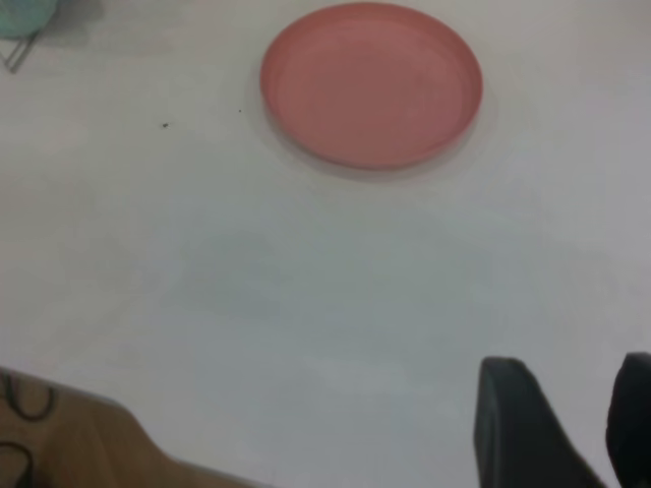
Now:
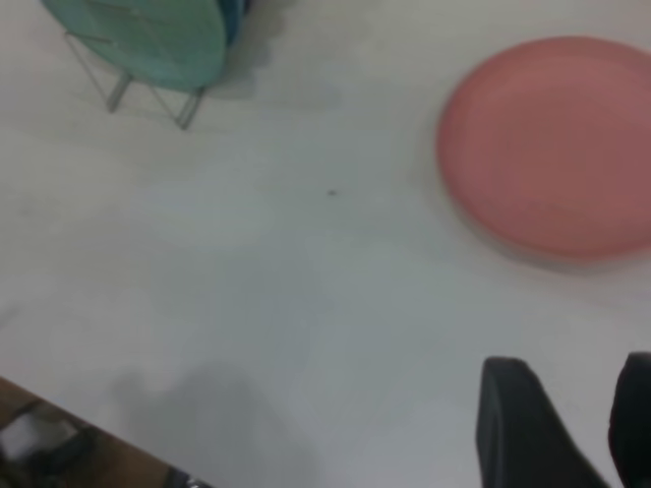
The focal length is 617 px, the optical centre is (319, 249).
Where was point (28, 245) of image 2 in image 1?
out of view
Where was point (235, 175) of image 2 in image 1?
[69, 111]
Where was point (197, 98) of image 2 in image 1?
[28, 45]
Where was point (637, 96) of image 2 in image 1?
[420, 51]
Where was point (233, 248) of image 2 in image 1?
[69, 173]
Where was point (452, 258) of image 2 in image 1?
[278, 174]
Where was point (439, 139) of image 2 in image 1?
[264, 79]
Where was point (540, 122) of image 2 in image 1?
[346, 69]
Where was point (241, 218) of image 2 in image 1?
[77, 147]
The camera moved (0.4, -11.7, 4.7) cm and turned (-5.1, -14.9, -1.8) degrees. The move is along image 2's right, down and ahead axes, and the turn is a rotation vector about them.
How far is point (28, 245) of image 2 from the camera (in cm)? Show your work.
In image 1: out of view, so can't triangulate
Depth ~ 55.7 cm
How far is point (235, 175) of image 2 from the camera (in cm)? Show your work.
In image 1: (69, 111)
Lens distortion: small
Without the rotation = (69, 111) rotated by (5.1, 14.9, 1.8) degrees = (243, 58)
Shift in y = 58 - 175 = -117 px
Pixels from centre = 58 - 249 = -191 px
Depth = (focal length * move down - pixels from centre * move ahead) / shift = (617 * (-11.7) - (-191) * 4.7) / (-117) = (-7218.9 - (-897.7)) / (-117) = -6321.2 / (-117) = 54.0 cm
